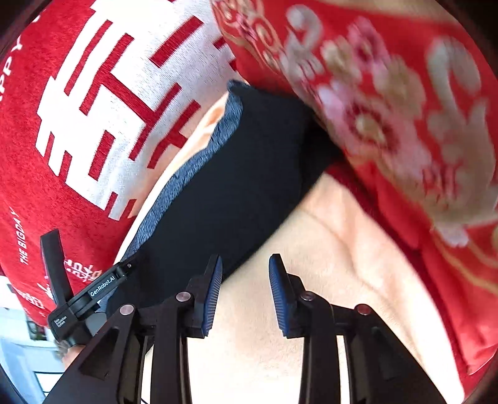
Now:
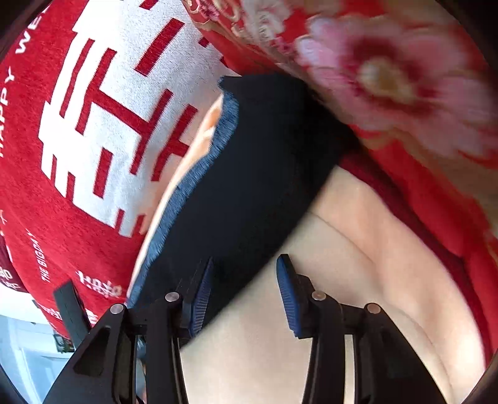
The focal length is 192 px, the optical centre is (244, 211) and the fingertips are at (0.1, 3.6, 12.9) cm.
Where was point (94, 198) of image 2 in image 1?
[88, 179]
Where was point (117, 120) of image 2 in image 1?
[124, 105]
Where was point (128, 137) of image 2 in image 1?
[132, 124]
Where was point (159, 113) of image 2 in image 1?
[165, 104]
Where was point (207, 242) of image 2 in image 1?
[200, 233]
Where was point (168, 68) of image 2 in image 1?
[181, 64]
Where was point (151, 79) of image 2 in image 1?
[164, 71]
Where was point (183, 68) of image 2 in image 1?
[194, 65]
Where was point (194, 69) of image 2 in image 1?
[204, 68]
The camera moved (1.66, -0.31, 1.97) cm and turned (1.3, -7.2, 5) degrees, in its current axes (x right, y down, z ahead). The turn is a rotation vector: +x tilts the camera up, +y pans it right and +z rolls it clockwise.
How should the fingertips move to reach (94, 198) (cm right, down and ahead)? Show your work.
Same point in image 1: (88, 179)
Lens distortion: too large to triangulate
Estimated depth ≈ 20.8 cm
Right of the camera ≈ -21.1 cm
Down from the camera ≈ -1.9 cm
From the fingertips = (right, down, depth) - fingertips = (-21.1, -1.9, 20.8) - (0.1, 3.6, 12.9) = (-21.2, -5.5, 7.9) cm
If I closed now, would that point be between the fingertips? no
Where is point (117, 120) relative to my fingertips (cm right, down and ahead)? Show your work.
Same point in image 1: (124, 105)
Lens distortion: large, but it has little effect on this depth
With the camera's turn undone = (124, 105) rotated by (-1.3, 7.2, -5) degrees = (149, 126)
Shift in x = 149 - 117 = 32 px
Pixels from centre = 149 - 244 = -95 px
Depth = (focal length · move right - pixels from centre · move ahead) / shift = (192 · 1.66 - (-95) · 1.97) / 32 = (318.72 - (-187.15)) / 32 = 505.87 / 32 = 15.8 cm
Right of the camera ≈ -14.0 cm
Down from the camera ≈ -10.0 cm
From the fingertips = (right, down, depth) - fingertips = (-14.0, -10.0, 15.8) - (0.1, 3.6, 12.9) = (-14.1, -13.6, 2.9) cm
If I closed now, would that point be between the fingertips? no
